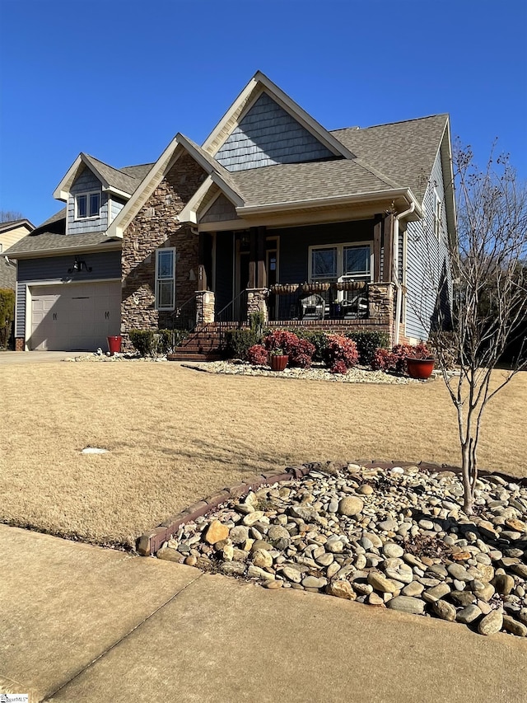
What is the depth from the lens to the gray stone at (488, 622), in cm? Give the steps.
Edge pixels: (478, 624), (503, 624)
Actual span parallel to the image plane ~ 12.2 cm
Apparent span = 503 - 478 = 25 px
Focal length ~ 490 px
Depth = focal length * actual span / apparent span = 490 * 12.2 / 25 = 239.1 cm
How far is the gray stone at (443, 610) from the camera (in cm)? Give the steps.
Edge pixels: (432, 610), (456, 610)
Actual span parallel to the image plane ~ 12.3 cm
Apparent span = 456 - 432 = 24 px
Depth = focal length * actual span / apparent span = 490 * 12.3 / 24 = 251.1 cm
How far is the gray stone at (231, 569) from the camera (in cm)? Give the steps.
Edge pixels: (220, 567), (245, 569)
Actual span parallel to the image plane ~ 15.7 cm
Apparent span = sqrt((245 - 220)**2 + (569 - 567)**2) = 25 px
Depth = focal length * actual span / apparent span = 490 * 15.7 / 25 = 307.7 cm
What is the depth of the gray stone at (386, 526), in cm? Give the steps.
Edge pixels: (376, 525), (397, 525)
Actual span parallel to the image plane ~ 14.8 cm
Apparent span = 397 - 376 = 21 px
Depth = focal length * actual span / apparent span = 490 * 14.8 / 21 = 345.3 cm
